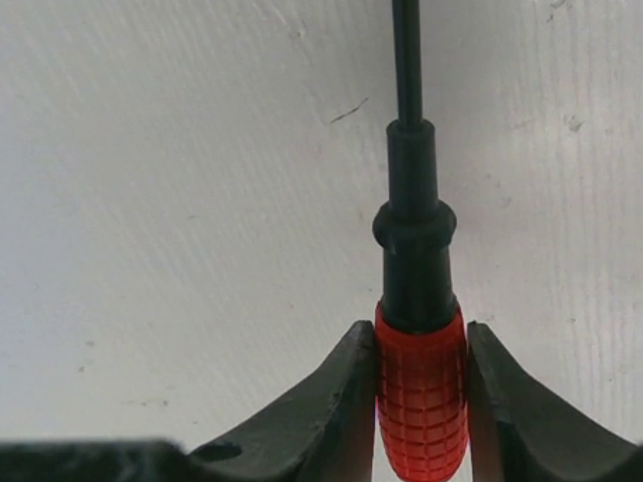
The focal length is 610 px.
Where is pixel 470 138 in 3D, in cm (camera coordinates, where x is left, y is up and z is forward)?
(-4.5, 3.1, 17.8)

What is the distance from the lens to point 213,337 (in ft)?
0.802

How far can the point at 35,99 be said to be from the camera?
19.7 cm

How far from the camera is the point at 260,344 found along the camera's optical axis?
0.243 meters

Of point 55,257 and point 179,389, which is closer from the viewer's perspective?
point 55,257

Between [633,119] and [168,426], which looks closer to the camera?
[633,119]

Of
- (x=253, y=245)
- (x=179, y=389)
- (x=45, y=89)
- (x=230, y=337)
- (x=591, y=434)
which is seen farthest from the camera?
(x=179, y=389)

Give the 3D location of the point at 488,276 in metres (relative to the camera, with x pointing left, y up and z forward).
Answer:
(-0.058, -0.012, 0.206)

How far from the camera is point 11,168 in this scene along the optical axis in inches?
8.42

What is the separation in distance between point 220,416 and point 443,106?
0.170m

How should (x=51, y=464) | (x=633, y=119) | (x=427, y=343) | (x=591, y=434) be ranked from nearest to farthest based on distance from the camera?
(x=51, y=464) → (x=591, y=434) → (x=427, y=343) → (x=633, y=119)

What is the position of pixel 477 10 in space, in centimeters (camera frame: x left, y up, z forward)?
(-4.1, 6.1, 15.7)

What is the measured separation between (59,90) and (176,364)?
0.372 feet

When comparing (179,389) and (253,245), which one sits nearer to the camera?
(253,245)

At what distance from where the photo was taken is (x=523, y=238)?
0.637 feet

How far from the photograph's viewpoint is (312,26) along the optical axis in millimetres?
169

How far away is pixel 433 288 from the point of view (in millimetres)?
123

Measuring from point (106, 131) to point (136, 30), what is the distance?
35 mm

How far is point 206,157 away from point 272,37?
4.5 centimetres

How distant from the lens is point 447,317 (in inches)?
5.04

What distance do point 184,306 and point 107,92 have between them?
0.082 meters

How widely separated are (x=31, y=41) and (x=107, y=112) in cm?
2.6

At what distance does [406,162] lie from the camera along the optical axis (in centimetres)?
11.4
